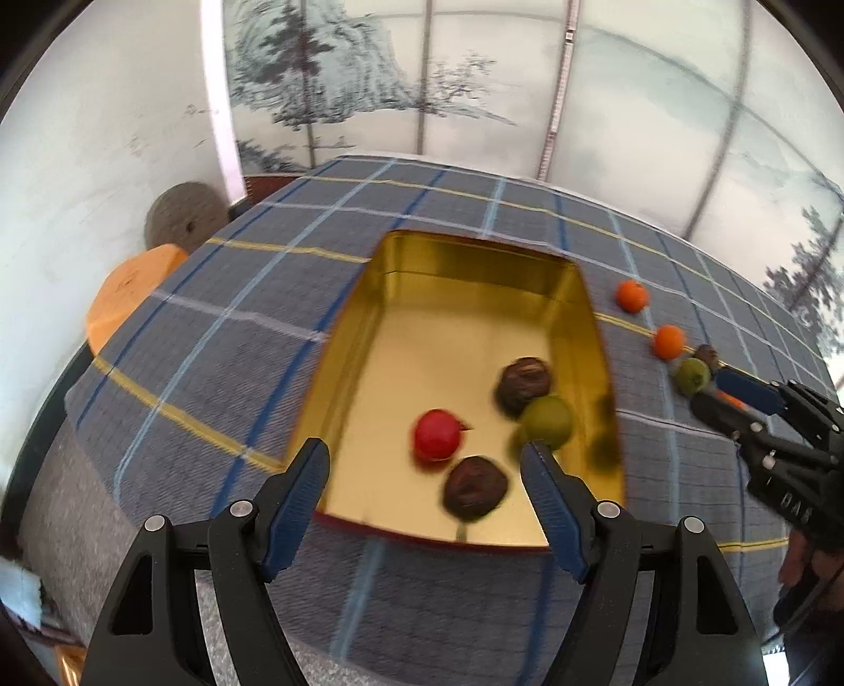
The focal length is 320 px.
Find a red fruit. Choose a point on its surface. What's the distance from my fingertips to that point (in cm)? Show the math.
Where the fingertips would meet: at (422, 440), depth: about 13.1 cm
Red fruit: at (437, 434), depth: about 17.8 cm
Forward = object depth - fingertip depth = 17.8 - 13.1 = 4.7 cm
Right of the fingertips: about 0.8 cm
Down from the fingertips: about 0.9 cm
Total distance = sqrt(forward^2 + right^2 + down^2) = sqrt(4.7^2 + 0.8^2 + 0.9^2) = 4.9 cm
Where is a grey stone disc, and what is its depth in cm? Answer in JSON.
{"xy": [185, 211], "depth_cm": 106.6}
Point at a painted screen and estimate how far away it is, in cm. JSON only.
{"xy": [422, 79], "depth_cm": 80.2}
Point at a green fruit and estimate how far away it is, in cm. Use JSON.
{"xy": [547, 421], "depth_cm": 18.0}
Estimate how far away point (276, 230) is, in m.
0.359
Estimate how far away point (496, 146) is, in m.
0.819
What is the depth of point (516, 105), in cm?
68.4
